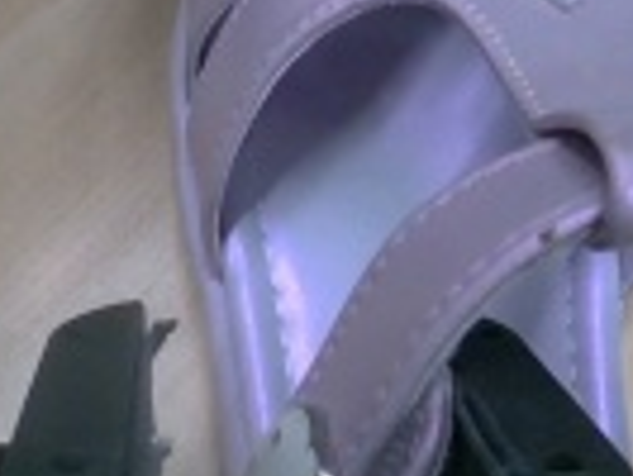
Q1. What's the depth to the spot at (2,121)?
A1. 15.6 centimeters.

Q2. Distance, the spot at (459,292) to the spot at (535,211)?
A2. 0.8 centimeters.

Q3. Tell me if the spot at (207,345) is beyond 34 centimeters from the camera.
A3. No.

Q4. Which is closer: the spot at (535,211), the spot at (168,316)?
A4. The spot at (535,211).

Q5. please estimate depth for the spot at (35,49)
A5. 16.2 centimeters.

